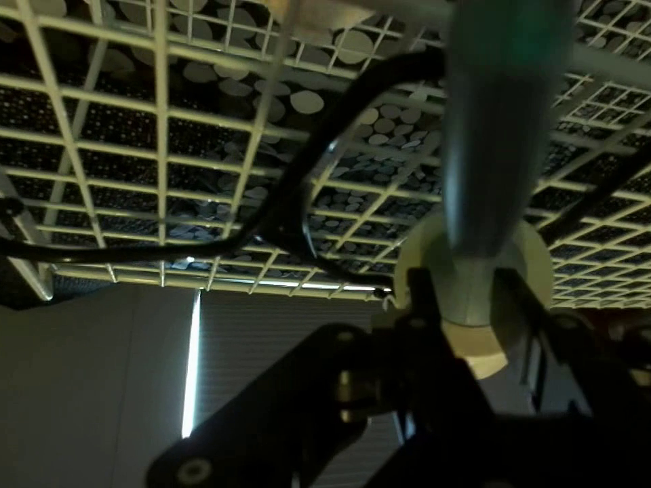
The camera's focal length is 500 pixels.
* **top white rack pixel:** (162, 109)
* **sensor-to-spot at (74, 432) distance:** 122.4 cm
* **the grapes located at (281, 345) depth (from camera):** grapes not visible
